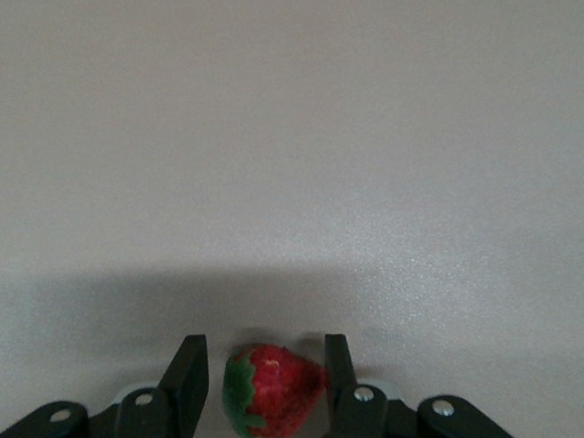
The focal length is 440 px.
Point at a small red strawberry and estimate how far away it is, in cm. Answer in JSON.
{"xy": [270, 391], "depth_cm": 13.9}
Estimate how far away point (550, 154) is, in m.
0.174
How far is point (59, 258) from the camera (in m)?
0.164
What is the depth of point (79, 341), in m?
0.158
